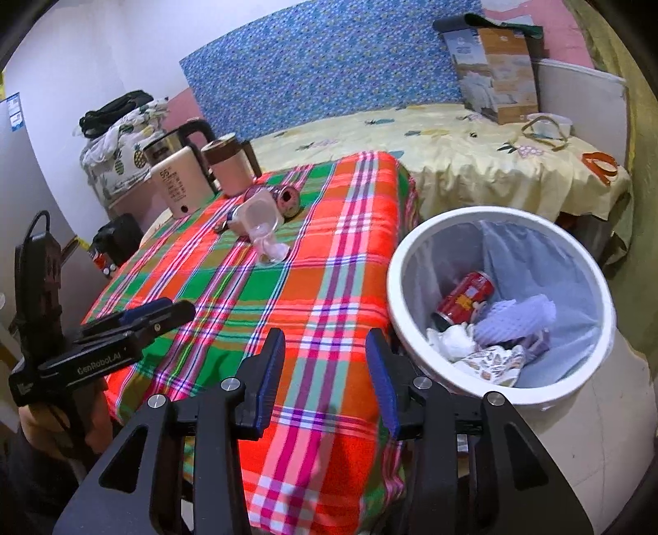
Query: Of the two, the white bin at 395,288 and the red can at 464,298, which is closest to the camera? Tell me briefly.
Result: It looks like the white bin is nearer.
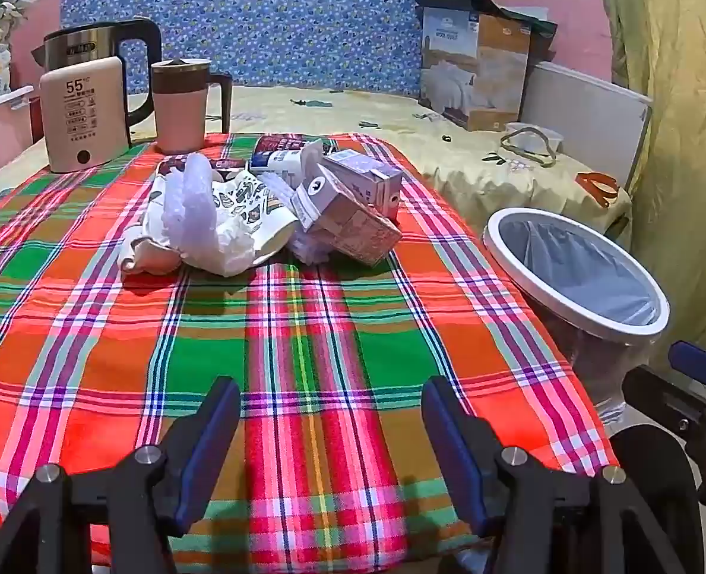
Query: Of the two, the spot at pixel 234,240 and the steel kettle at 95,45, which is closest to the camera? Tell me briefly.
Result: It looks like the spot at pixel 234,240 is nearer.
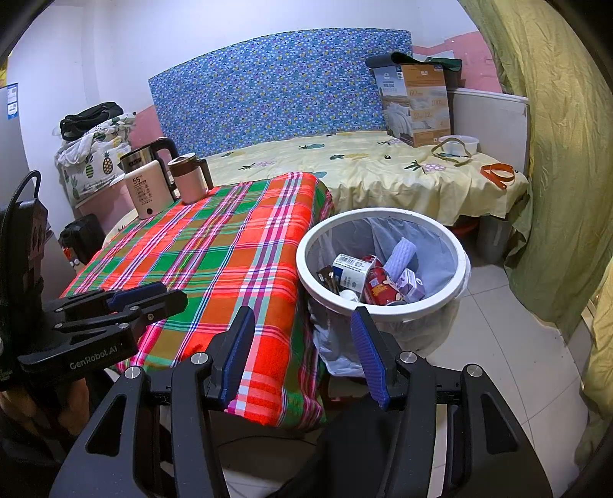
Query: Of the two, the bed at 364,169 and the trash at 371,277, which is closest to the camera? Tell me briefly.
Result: It looks like the trash is nearer.
